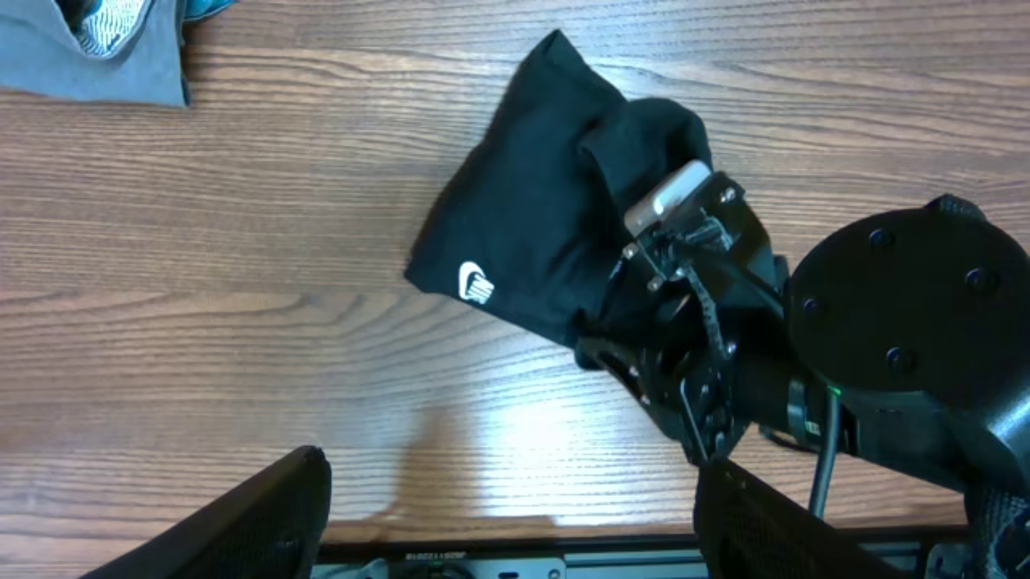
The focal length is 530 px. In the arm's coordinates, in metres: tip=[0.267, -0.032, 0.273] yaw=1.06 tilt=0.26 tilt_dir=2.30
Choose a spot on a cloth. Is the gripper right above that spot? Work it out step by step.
Cloth: at (523, 238)
Spot straight below the gripper: (482, 263)
Error right in the image ≈ 0.025 m
Error up in the image ≈ 0.016 m
Image right, in the arm's axes = (cos(yaw), sin(yaw)) = (cos(1.06), sin(1.06)) = (0.489, 0.872)
Image up, in the arm's axes = (-sin(yaw), cos(yaw)) = (-0.872, 0.489)
Move = error right × image right + error up × image up = 0.025 × (0.489, 0.872) + 0.016 × (-0.872, 0.489) = (-0.002, 0.030) m
New position = tip + move = (0.267, -0.032) + (-0.002, 0.030) = (0.265, -0.002) m
Distance to move = √((-0.002)² + 0.030²) = 0.030 m
Lined up (within 0.02 m)? 0.030 ≥ 0.02, so no
